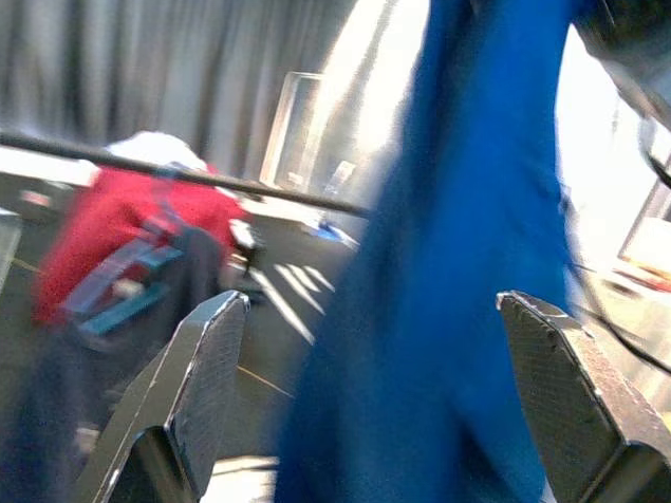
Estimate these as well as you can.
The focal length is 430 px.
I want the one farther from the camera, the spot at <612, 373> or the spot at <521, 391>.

the spot at <521, 391>

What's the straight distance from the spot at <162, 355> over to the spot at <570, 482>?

8.0 cm

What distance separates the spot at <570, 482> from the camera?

7.7 cm

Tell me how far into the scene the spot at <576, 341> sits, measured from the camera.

8.2 cm

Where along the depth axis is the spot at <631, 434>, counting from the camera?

6.5 cm

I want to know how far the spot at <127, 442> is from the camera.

6.6 cm

